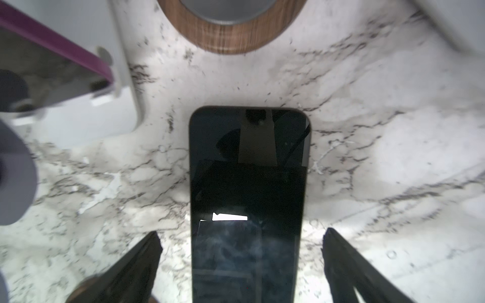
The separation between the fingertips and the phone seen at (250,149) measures 4.9 cm.
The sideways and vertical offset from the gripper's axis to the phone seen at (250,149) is 1.0 cm to the right and 4.0 cm up.
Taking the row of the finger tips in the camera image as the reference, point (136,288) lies below it.
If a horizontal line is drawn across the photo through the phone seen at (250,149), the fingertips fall below it.
